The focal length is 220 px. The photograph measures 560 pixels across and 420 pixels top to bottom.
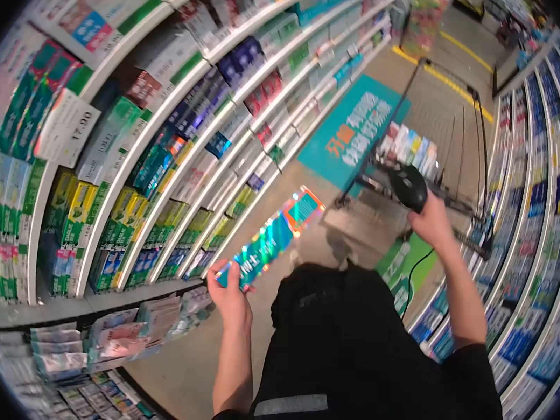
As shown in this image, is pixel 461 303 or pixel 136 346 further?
pixel 136 346

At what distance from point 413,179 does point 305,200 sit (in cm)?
20.6

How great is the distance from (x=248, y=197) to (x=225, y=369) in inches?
42.40

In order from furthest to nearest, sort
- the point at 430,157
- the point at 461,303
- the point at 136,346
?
the point at 430,157, the point at 136,346, the point at 461,303

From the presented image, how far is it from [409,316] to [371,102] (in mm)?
1635

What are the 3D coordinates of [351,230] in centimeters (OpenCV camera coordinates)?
(47.6, 13.5, 138.2)

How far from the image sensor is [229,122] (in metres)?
0.77

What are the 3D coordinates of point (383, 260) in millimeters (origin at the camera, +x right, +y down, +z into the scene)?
(698, 340, 1305)

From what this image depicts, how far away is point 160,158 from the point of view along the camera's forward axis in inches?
24.44

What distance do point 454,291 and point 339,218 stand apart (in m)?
1.15

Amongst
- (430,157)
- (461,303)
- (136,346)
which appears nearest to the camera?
(461,303)

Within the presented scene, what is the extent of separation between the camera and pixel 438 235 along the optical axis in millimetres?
292

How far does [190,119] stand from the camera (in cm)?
60.0

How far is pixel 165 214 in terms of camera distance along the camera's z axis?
2.516 feet

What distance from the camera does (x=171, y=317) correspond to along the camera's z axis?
34.88 inches

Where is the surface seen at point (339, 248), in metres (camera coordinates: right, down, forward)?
(0.390, 0.254, 1.372)

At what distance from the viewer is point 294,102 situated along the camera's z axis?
1070 mm

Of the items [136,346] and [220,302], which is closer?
[220,302]

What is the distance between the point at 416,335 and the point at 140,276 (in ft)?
5.12

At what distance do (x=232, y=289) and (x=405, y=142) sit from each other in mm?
979

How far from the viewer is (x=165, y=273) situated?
3.347ft

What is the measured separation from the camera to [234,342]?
320 mm
